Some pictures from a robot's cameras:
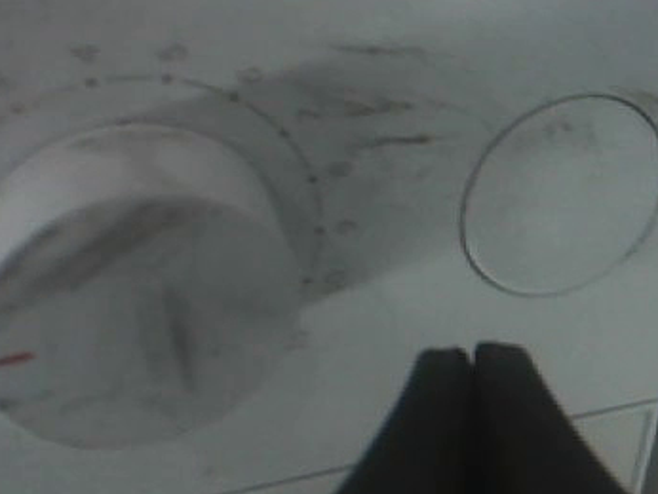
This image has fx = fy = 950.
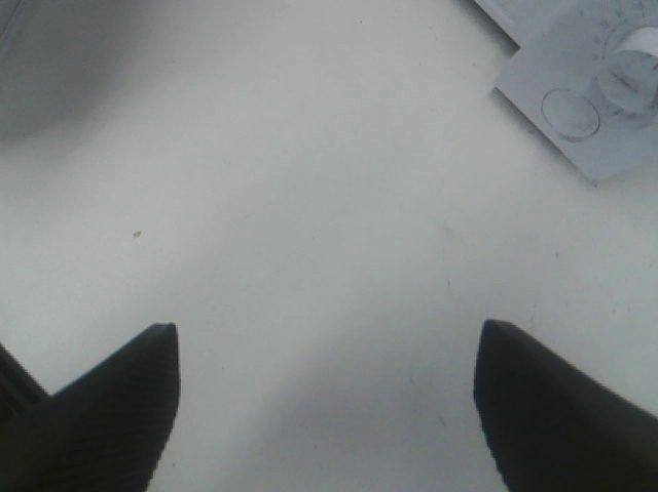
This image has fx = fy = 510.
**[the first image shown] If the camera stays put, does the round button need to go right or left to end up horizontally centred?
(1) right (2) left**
2

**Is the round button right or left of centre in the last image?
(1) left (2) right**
2

